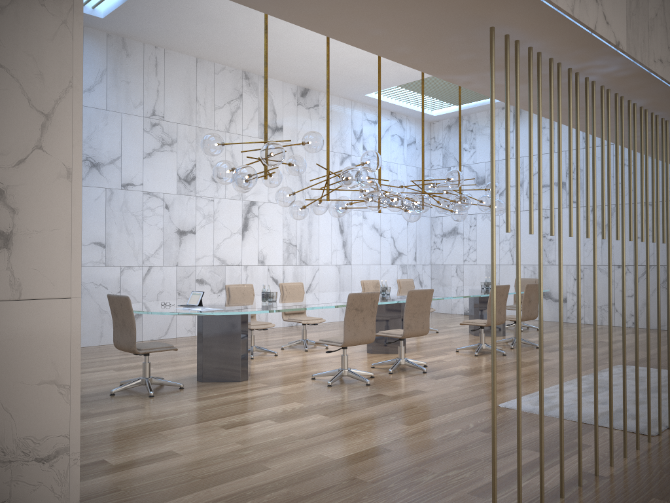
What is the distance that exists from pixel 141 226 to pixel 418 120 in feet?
26.6

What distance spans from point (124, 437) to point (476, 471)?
2581mm

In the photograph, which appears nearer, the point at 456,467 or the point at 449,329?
the point at 456,467

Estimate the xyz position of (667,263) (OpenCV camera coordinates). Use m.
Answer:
(2.64, 0.10, 4.61)

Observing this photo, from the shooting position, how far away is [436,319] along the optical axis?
13.4 meters

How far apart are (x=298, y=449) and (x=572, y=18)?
10.4 ft

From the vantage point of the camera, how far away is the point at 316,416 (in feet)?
16.2

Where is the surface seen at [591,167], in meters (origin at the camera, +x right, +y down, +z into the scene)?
(5.43, -1.77, 12.31)

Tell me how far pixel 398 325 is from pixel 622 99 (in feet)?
16.4

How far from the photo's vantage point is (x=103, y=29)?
9.20 meters

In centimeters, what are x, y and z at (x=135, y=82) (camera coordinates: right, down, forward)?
(-332, -281, 963)

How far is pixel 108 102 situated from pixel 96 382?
4924 mm

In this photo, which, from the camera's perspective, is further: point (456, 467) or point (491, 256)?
point (456, 467)

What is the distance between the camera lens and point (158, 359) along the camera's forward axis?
7.84 meters

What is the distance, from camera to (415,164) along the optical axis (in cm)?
1484

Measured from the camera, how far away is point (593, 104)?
11.9 ft

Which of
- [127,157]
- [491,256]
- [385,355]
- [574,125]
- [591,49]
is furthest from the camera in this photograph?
[127,157]

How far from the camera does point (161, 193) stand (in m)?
9.94

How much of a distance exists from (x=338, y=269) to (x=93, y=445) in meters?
8.94

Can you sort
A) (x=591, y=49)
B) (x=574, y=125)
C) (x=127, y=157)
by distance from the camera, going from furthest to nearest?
1. (x=127, y=157)
2. (x=574, y=125)
3. (x=591, y=49)

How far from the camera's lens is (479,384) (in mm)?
6285

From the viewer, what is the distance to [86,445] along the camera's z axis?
4178 millimetres

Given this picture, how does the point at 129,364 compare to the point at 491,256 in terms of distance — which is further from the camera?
the point at 129,364
